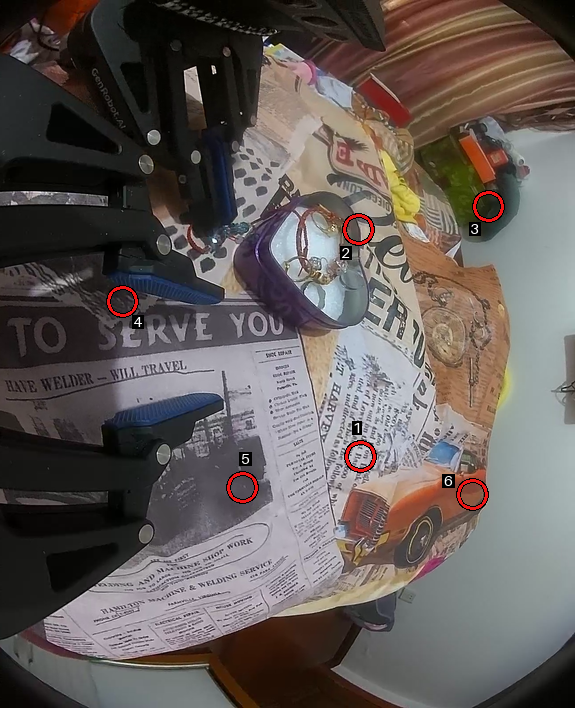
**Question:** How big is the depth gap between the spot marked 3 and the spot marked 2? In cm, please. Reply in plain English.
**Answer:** Close to 92 centimeters.

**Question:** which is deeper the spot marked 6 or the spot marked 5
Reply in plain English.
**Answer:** The spot marked 6 is deeper.

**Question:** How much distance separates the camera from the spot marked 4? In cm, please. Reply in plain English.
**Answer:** Estimated at 11 centimeters.

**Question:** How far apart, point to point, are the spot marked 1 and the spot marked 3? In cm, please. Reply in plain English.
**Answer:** Close to 171 centimeters.

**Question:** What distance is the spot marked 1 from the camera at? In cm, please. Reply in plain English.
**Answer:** The depth is 23 centimeters.

